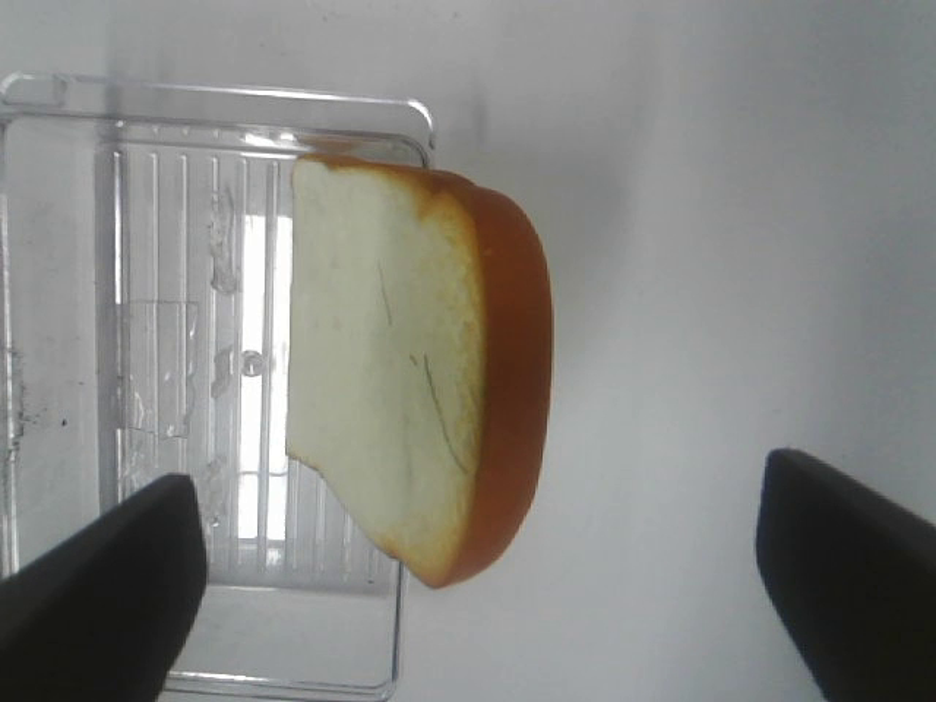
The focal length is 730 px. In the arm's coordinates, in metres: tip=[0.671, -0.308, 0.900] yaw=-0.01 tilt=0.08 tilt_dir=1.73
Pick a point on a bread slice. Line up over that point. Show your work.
Bread slice: at (420, 337)
Where the gripper would land: (467, 423)
Offset right in the picture ≈ -0.011 m
Offset up in the picture ≈ 0.010 m
Picture right, in the arm's axes = (cos(yaw), sin(yaw)) = (cos(-0.01), sin(-0.01)) = (1.000, -0.010)
Picture up, in the arm's axes = (-sin(yaw), cos(yaw)) = (0.010, 1.000)
Move = offset right * picture right + offset up * picture up = -0.011 * (1.000, -0.010) + 0.010 * (0.010, 1.000) = (-0.011, 0.010) m
Goal = tip + move = (0.671, -0.308) + (-0.011, 0.010) = (0.660, -0.298) m
Distance to move = sqrt((-0.011)^2 + 0.010^2) = 0.015 m
Lined up before moving (within 0.02 m)? 0.015 < 0.02, so yes
